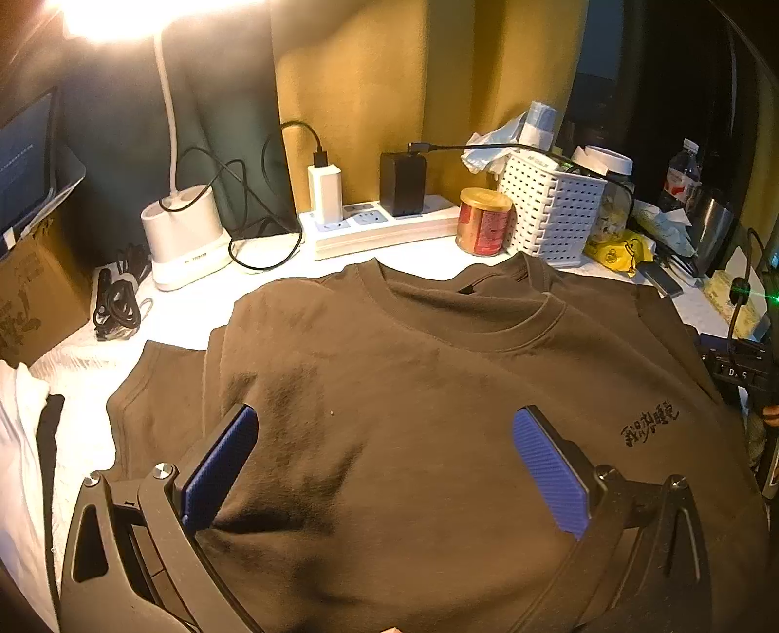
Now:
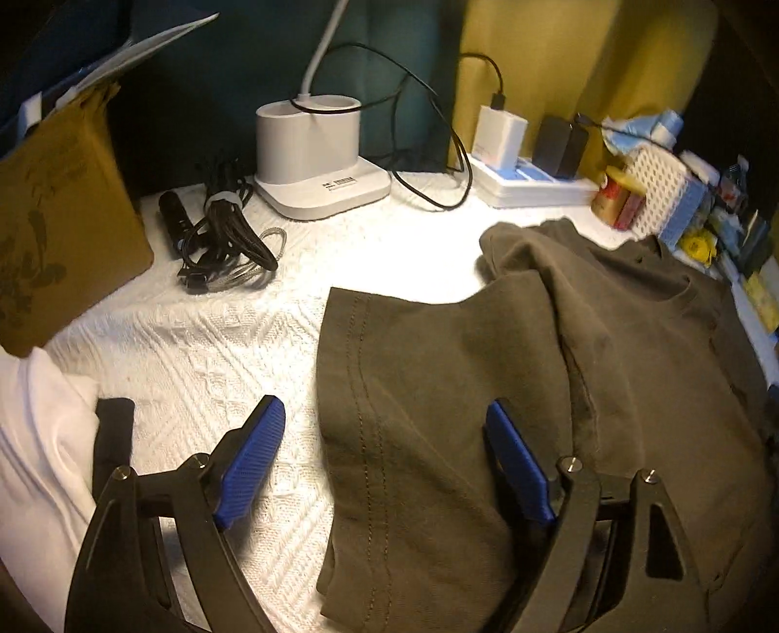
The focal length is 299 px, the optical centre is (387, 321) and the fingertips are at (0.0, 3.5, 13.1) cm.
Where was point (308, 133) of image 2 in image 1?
[171, 225]
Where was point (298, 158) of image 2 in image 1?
[168, 244]
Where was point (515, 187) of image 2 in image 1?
[332, 237]
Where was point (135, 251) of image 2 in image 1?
[77, 312]
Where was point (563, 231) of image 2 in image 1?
[361, 274]
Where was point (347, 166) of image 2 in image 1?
[206, 243]
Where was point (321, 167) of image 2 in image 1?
[186, 247]
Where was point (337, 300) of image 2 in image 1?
[147, 348]
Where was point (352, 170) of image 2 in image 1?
[209, 246]
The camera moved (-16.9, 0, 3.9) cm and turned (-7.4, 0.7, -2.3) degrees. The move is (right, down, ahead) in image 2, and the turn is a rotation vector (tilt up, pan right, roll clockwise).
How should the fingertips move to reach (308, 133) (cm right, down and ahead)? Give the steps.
Same point in image 1: (171, 225)
Lens distortion: too large to triangulate
Depth by eye ≈ 18.5 cm
Right of the camera ≈ -5.9 cm
Down from the camera ≈ -14.0 cm
From the fingertips = (right, down, depth) - fingertips = (-5.9, -14.0, 18.5) - (0.0, 3.5, 13.1) = (-5.9, -17.5, 5.4) cm
Would the fingertips close on that exact spot? no
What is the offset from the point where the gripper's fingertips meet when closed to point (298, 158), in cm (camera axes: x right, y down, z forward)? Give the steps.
Same point in image 1: (168, 244)
Lens distortion: too large to triangulate
Depth by eye ≈ 19.8 cm
Right of the camera ≈ -6.8 cm
Down from the camera ≈ -12.5 cm
From the fingertips = (right, down, depth) - fingertips = (-6.8, -12.5, 19.8) - (0.0, 3.5, 13.1) = (-6.8, -16.0, 6.7) cm
Would the fingertips close on that exact spot? no
